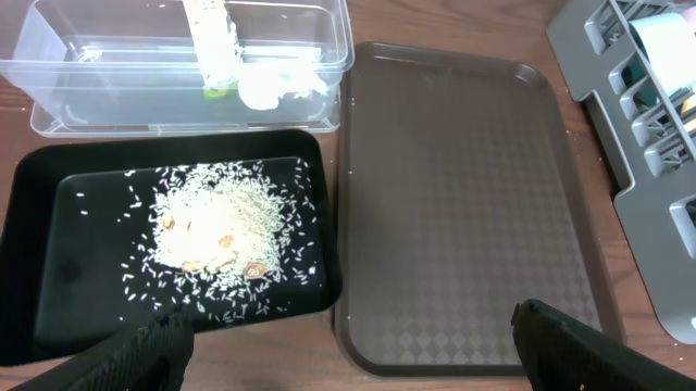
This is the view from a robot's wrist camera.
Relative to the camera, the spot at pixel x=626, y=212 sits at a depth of 16.9 inches.
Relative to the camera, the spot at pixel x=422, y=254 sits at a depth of 14.8 inches.
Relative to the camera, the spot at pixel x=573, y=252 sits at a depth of 15.9 inches.
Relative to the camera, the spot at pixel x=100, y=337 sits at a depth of 11.8 inches.
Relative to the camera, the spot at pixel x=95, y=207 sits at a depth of 13.6 inches.
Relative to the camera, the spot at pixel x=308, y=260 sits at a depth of 14.0 inches.
